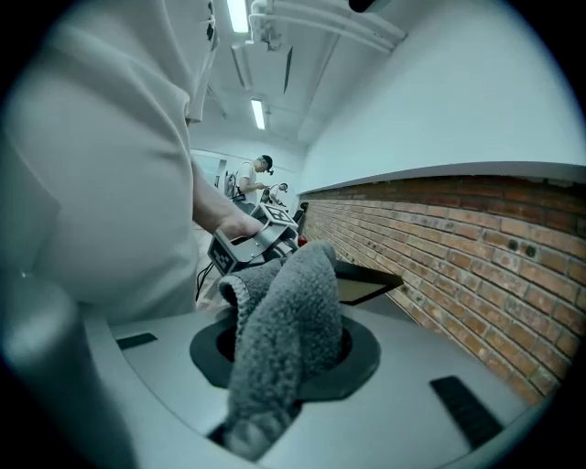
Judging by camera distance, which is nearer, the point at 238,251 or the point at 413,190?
the point at 238,251

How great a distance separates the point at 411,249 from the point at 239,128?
5154 millimetres

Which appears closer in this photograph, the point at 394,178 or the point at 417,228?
the point at 417,228

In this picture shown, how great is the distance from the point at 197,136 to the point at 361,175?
5170mm

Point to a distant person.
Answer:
[246,177]

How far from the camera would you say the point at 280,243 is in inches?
8.90

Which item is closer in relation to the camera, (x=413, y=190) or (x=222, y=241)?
(x=222, y=241)

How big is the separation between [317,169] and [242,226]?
259.7 centimetres

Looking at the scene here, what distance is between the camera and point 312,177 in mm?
2713

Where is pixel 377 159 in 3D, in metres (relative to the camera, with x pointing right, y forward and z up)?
(0.607, 0.812, 0.503)

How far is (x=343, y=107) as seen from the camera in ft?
5.208

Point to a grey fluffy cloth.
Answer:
[286,315]

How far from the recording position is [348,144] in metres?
1.312

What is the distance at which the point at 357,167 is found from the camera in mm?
1078

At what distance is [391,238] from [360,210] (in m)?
0.464

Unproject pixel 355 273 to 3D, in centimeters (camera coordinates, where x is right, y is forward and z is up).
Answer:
(7.1, 14.0, -4.6)

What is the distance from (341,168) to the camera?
4.668 ft

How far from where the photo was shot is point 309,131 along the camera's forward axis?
318.2 centimetres

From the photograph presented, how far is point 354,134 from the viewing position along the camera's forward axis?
1.186 m
